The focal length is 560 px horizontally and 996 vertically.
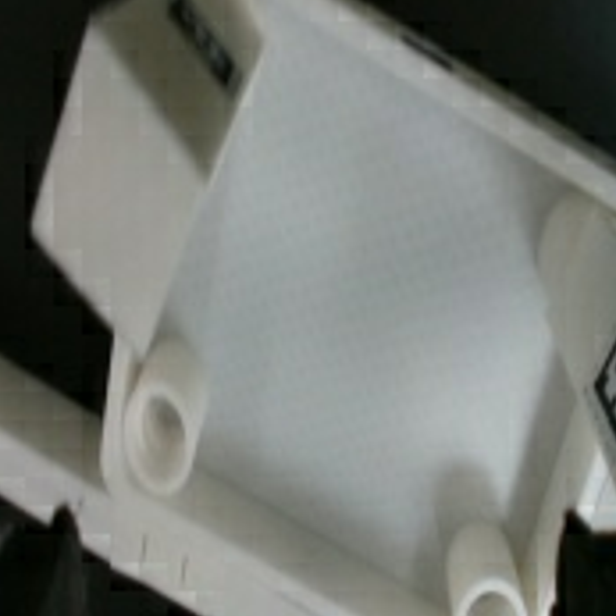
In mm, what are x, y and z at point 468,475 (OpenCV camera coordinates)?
(79, 46, 283)

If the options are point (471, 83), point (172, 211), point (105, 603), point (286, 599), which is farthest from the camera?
point (105, 603)

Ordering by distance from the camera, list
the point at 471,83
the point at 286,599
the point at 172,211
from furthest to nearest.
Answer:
1. the point at 286,599
2. the point at 471,83
3. the point at 172,211

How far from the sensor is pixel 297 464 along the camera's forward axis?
28.7 cm

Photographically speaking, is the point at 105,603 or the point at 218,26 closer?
the point at 218,26

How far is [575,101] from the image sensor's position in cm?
24.0

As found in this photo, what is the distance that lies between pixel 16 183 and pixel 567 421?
270 mm

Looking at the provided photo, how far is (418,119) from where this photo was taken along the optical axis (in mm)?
245

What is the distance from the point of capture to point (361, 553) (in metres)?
0.297

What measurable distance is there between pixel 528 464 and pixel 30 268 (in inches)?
9.84

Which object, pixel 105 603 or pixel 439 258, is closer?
pixel 439 258

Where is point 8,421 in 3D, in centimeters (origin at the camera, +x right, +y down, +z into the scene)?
(-14.4, 3.1, 26.8)

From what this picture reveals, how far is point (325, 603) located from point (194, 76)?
177 mm

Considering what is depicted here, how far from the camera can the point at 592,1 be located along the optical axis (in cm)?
23.1

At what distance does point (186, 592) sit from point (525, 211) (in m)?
0.188

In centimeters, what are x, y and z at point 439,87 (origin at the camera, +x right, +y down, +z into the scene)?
(5.0, -4.7, 21.4)

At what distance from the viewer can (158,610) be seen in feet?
1.043

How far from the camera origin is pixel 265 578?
27.3cm

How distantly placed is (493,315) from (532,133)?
0.201ft

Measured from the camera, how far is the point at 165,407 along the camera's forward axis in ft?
0.911

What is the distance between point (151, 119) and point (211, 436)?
0.176m

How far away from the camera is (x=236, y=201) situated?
25.7 centimetres
